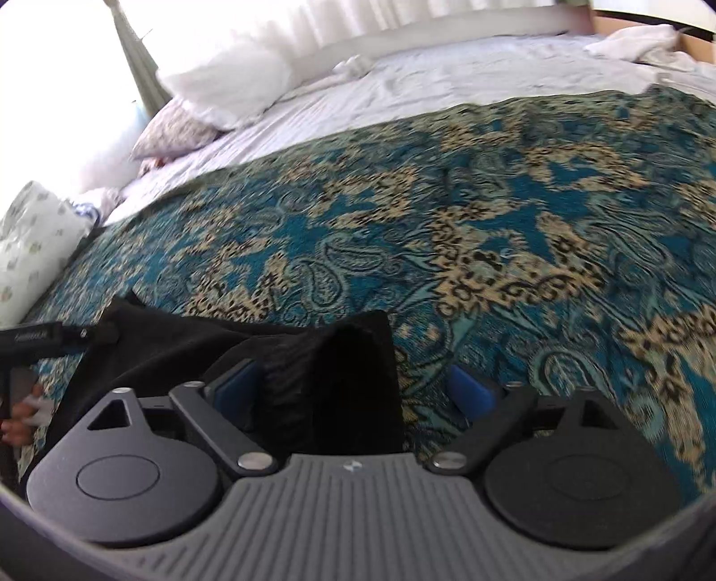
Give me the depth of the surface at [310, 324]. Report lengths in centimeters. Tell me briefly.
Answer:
From where the picture was taken, the surface at [310, 324] is about 22.0 cm away.
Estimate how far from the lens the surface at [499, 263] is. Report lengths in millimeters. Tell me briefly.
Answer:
The range from the camera to the surface at [499, 263] is 198 mm.
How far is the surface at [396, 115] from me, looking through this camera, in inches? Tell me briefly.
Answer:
From where the picture was taken, the surface at [396, 115] is about 20.2 in away.
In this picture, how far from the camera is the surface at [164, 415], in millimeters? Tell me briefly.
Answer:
The surface at [164, 415] sits 75 mm from the camera.
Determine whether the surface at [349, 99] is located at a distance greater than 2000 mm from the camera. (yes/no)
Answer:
No.
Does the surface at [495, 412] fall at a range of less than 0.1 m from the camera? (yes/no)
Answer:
Yes.
